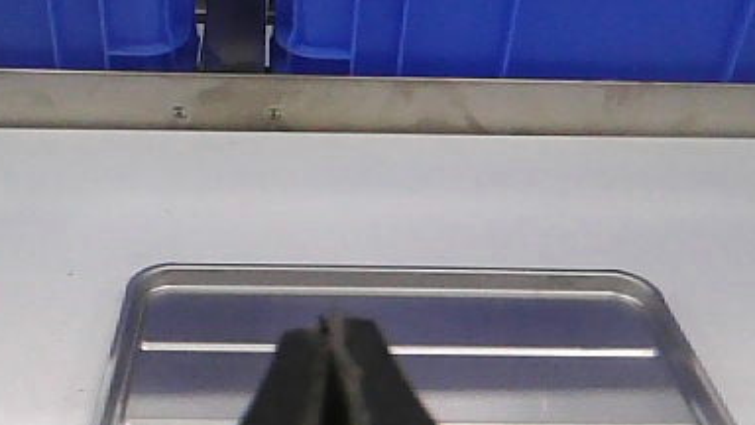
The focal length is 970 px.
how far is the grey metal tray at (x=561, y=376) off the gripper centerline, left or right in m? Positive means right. 0.097
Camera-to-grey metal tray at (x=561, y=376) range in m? 0.397
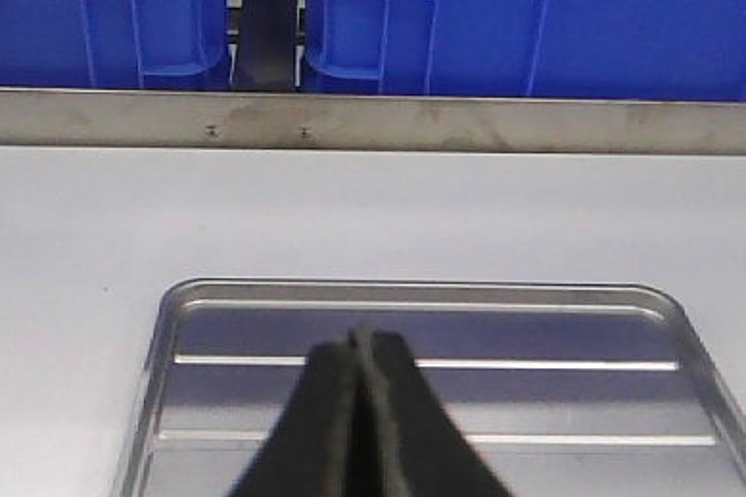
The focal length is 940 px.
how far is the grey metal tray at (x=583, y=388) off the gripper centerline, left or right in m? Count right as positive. 0.097
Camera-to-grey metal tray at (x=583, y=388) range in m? 0.397
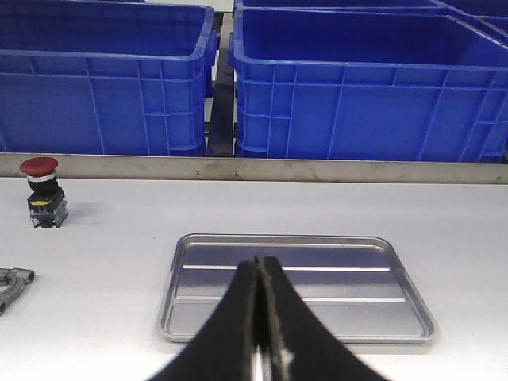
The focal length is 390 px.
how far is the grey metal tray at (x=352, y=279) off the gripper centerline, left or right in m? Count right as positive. 0.097
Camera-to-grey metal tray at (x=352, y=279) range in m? 0.398
